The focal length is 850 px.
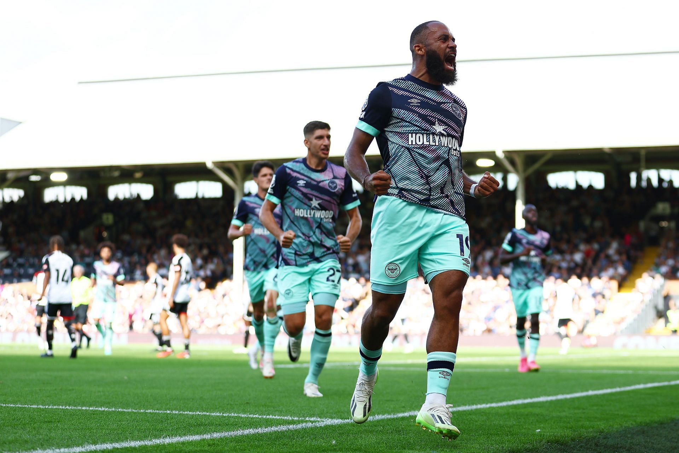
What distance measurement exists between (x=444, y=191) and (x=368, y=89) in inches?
896

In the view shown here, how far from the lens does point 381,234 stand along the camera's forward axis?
16.1ft

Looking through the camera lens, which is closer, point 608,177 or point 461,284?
point 461,284

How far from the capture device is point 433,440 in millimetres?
4965

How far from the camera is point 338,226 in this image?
33.2 metres

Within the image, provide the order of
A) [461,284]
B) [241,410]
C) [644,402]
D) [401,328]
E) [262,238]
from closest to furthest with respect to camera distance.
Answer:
[461,284] → [241,410] → [644,402] → [262,238] → [401,328]

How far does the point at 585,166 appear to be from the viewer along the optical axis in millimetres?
31812

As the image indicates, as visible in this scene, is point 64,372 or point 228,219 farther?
point 228,219

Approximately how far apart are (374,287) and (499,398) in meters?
3.25

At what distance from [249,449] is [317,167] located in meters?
4.08

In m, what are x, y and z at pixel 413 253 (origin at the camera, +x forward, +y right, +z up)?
(4.88, 0.43, -0.15)

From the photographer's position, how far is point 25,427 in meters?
5.06

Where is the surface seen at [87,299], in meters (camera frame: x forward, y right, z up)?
(18.39, -5.44, -1.57)

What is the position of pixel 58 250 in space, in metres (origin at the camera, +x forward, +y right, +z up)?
(14.87, -4.90, -0.42)

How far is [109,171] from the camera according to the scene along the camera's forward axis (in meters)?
35.3

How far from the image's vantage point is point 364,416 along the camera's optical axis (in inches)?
207

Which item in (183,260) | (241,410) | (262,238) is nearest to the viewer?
(241,410)

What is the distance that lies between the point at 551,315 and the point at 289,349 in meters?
15.9

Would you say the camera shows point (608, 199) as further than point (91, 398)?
Yes

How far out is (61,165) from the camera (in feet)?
91.7

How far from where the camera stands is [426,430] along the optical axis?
5340 millimetres

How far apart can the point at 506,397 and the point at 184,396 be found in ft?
9.54

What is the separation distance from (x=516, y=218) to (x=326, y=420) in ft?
74.9
